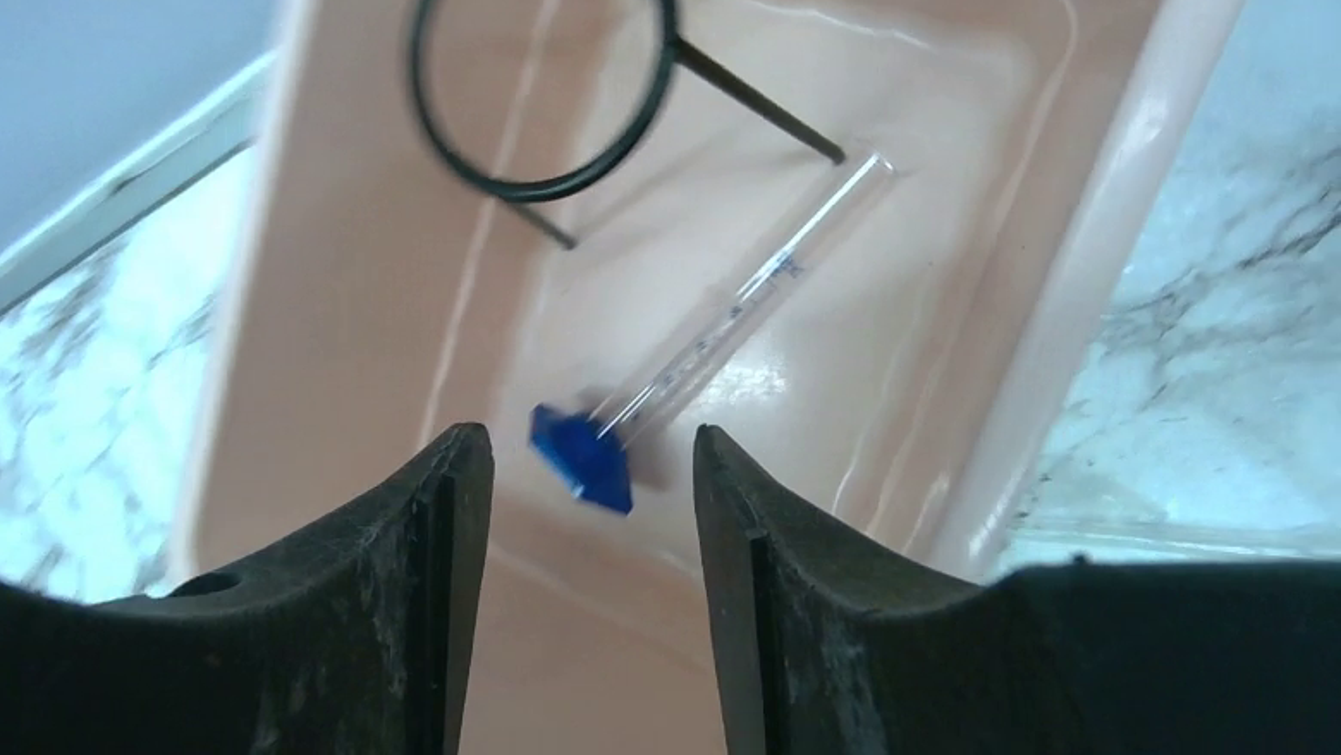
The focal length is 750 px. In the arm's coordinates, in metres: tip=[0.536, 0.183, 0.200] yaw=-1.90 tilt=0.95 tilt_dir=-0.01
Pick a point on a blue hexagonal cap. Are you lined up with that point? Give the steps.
Blue hexagonal cap: at (583, 454)
Where the gripper would land if lowered straight down: (773, 396)
Offset right in the picture ≈ -0.066 m
Offset up in the picture ≈ -0.021 m
Picture right, in the arm's axes = (cos(yaw), sin(yaw)) = (cos(-1.90), sin(-1.90)) = (-0.323, -0.946)
Picture up, in the arm's axes = (-sin(yaw), cos(yaw)) = (0.946, -0.323)
Move = offset right · picture right + offset up · picture up = -0.066 · (-0.323, -0.946) + (-0.021) · (0.946, -0.323) = (0.001, 0.069) m
Goal = tip + move = (0.536, 0.183) + (0.001, 0.069) = (0.537, 0.252) m
Length of the move = √(0.001² + 0.069²) = 0.069 m
Lined up (within 0.02 m)? 0.069 ≥ 0.02, so no
